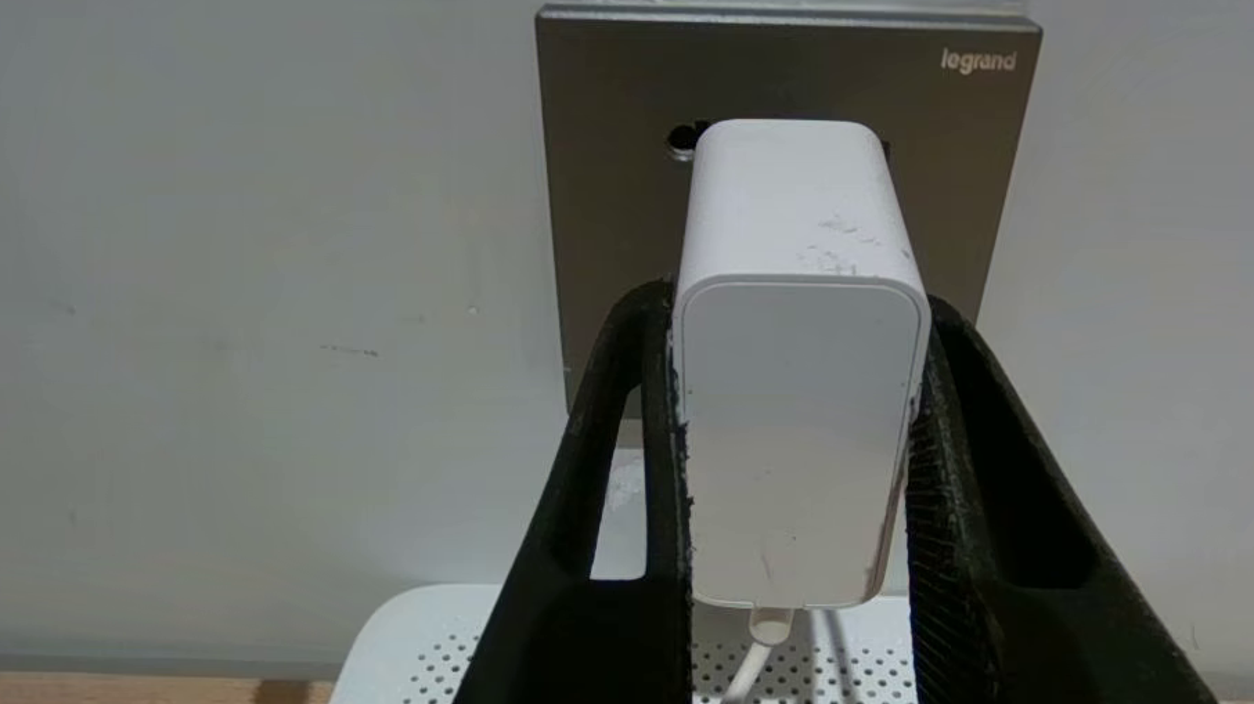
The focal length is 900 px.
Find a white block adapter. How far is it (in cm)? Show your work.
Location: (802, 302)
Edges: (678, 377), (918, 386)
Size in pixels = √((918 − 678)² + (386 − 377)²) = 240 px
Actual size ≈ 2.9 cm
Depth = focal length × actual size ÷ size in pixels = 900 × 2.9 ÷ 240 = 10.9 cm
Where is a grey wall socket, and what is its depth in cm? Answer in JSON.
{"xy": [655, 71], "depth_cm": 15.3}
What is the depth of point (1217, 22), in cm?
15.6
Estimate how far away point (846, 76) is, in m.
0.153
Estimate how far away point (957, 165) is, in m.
0.163
